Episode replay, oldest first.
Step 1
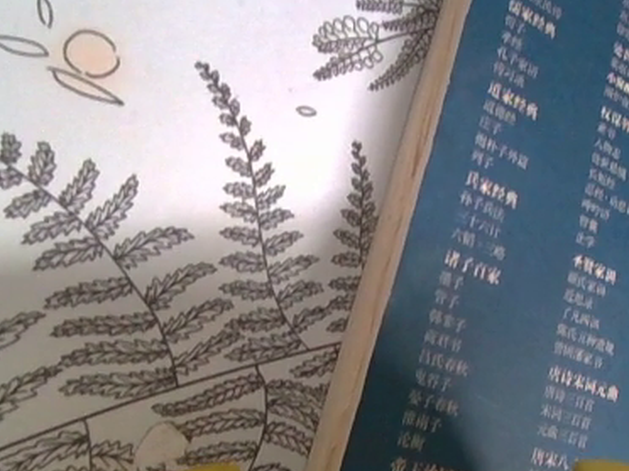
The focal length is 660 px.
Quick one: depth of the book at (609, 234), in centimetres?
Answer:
11.7 centimeters
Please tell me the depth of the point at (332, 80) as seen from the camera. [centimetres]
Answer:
11.5 centimeters
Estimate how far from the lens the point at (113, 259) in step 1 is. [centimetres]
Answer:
9.9 centimeters
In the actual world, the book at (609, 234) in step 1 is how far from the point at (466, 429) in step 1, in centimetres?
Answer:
4.7 centimeters
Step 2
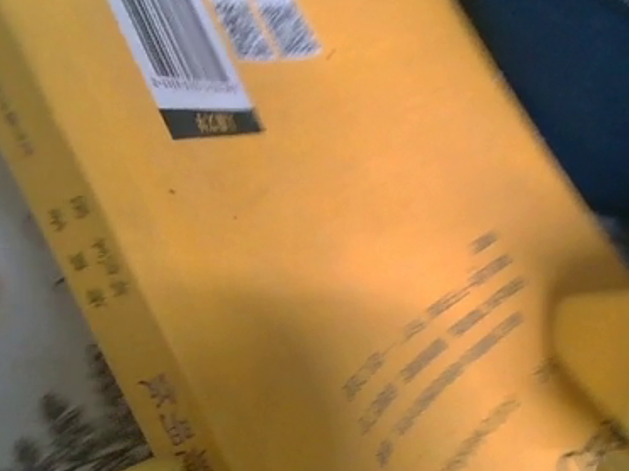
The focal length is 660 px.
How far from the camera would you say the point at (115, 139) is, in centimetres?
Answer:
10.3 centimeters
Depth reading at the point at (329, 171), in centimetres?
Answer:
14.8 centimeters
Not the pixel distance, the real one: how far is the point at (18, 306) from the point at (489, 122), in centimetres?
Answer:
13.1 centimeters
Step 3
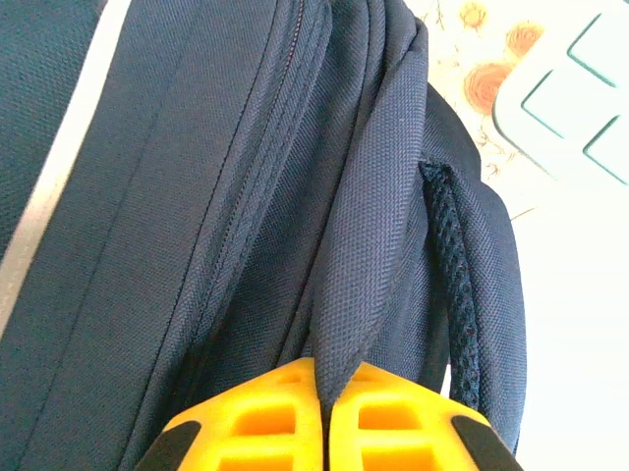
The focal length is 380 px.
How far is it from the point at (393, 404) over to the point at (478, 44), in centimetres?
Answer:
24.6 centimeters
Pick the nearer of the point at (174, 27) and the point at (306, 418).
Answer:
the point at (306, 418)
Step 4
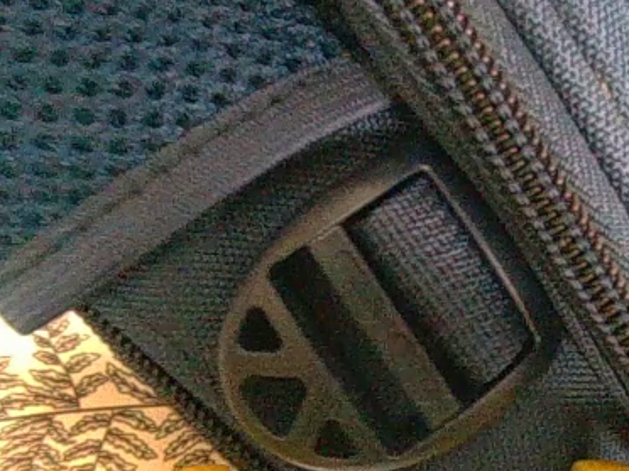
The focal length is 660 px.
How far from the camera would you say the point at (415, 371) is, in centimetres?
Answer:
7.9 centimeters
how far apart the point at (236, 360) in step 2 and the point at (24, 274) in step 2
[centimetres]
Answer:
4.8 centimeters
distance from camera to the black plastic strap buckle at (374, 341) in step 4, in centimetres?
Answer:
7.9 centimeters
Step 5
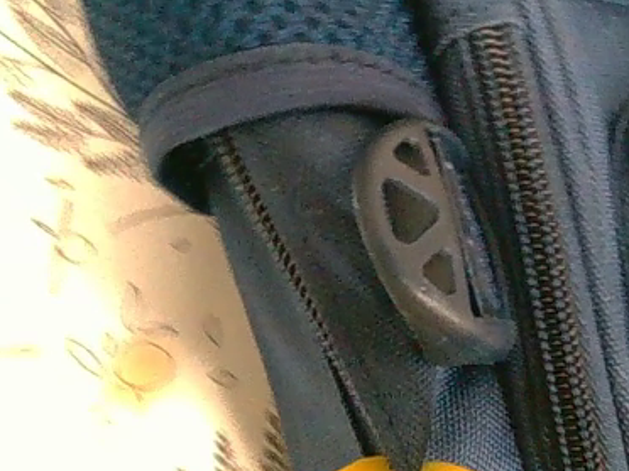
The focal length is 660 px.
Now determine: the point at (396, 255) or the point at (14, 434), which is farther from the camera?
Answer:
the point at (14, 434)
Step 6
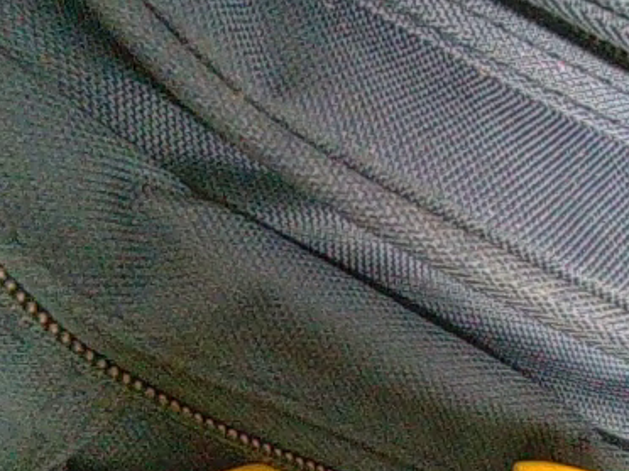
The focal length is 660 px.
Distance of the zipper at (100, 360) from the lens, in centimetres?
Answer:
9.3 centimeters
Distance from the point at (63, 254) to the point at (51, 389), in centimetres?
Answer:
2.0 centimeters
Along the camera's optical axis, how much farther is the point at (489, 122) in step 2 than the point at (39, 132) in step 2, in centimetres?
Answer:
9.3 centimeters
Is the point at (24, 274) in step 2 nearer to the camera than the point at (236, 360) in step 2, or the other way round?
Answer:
the point at (236, 360) in step 2
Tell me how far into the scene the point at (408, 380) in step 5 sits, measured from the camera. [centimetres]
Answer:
8.6 centimeters
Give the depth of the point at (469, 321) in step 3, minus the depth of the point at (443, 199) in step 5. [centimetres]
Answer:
2.3 centimeters
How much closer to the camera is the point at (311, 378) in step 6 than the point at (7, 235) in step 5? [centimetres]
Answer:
5.4 centimeters
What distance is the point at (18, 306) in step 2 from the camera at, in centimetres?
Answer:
12.5 centimeters
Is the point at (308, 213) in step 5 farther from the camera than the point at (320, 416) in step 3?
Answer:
yes
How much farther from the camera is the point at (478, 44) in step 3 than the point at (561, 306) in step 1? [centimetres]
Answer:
13.1 centimeters
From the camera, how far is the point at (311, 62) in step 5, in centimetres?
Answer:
9.4 centimeters
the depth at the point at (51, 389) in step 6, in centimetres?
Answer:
9.7 centimeters
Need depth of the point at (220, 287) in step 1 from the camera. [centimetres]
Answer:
10.4 centimeters
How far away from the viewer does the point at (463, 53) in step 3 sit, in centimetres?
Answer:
24.1 centimeters
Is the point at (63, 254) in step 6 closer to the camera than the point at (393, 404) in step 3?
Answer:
no
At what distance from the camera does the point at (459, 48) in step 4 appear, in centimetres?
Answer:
6.5 centimeters
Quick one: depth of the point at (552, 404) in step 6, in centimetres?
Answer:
9.3 centimeters
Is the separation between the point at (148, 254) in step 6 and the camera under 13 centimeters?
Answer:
yes
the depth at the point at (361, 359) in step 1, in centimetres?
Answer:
9.9 centimeters
